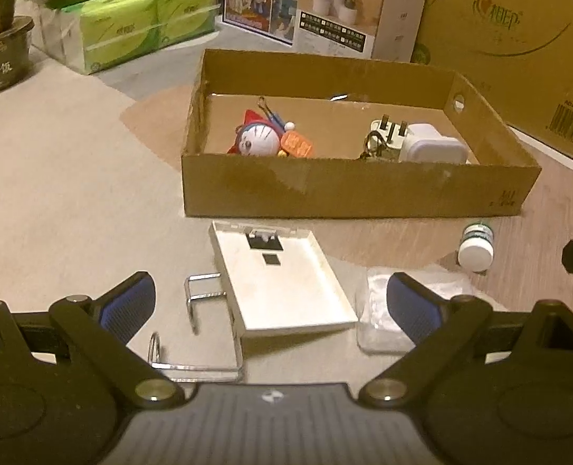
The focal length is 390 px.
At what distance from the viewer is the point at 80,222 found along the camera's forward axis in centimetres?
29.5

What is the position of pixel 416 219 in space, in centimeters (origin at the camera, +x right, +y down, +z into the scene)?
(11.8, -1.0, 34.5)

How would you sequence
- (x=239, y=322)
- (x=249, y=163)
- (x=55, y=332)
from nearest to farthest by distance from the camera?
(x=55, y=332), (x=239, y=322), (x=249, y=163)

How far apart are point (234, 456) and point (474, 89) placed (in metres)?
0.484

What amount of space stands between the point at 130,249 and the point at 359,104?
33.4cm

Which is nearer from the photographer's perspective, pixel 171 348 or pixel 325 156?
pixel 171 348

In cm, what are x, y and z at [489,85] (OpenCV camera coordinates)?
(29.8, -20.4, 48.6)

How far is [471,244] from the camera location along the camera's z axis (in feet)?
0.976

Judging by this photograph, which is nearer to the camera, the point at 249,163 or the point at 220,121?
the point at 249,163

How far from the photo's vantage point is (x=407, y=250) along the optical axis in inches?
12.55

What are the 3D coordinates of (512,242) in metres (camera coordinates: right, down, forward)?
(0.221, 0.016, 0.340)

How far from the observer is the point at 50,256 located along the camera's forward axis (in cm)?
26.7

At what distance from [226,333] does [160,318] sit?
0.045 meters

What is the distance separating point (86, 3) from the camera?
42.9 cm

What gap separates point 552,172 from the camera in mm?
433

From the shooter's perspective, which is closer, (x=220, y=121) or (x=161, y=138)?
(x=161, y=138)

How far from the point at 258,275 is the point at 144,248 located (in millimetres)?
96

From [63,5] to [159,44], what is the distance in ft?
0.543

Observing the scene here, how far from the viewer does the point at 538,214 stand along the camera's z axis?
0.373m

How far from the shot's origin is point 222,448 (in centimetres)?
5.1

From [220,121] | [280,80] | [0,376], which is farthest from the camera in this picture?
[280,80]

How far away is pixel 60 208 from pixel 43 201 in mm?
21

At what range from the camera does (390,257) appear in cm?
31.2
